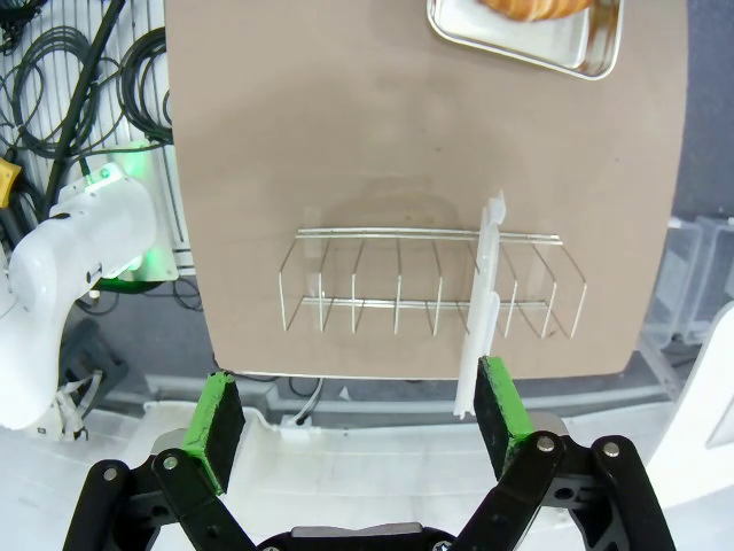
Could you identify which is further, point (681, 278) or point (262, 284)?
point (681, 278)

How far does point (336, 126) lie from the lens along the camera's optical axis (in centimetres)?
41.5

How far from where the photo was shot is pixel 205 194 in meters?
0.456

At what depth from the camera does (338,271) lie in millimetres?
482

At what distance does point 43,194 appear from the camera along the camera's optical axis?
1.961 ft

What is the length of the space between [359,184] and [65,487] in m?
2.074

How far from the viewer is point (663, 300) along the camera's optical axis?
4.492 ft

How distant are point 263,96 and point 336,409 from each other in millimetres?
1684

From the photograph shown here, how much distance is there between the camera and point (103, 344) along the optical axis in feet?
5.893

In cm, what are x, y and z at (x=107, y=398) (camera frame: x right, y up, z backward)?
(-151.1, -66.3, -198.5)

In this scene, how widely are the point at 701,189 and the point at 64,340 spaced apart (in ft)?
9.349

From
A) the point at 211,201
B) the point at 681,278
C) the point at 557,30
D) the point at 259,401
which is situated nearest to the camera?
the point at 557,30

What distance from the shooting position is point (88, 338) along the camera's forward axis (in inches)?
67.56

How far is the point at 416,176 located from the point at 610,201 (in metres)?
0.227

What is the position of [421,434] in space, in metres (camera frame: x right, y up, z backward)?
(0.218, -0.664, -1.737)

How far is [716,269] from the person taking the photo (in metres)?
1.281

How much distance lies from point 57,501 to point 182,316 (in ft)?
3.760

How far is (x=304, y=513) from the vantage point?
1409 millimetres

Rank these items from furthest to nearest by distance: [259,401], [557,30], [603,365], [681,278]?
[259,401], [681,278], [603,365], [557,30]

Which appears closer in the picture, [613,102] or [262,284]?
[613,102]

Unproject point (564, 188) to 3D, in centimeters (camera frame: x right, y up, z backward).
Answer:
(21.3, 10.4, -41.9)

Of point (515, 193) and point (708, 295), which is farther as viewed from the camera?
point (708, 295)

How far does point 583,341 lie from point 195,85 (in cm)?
56.7
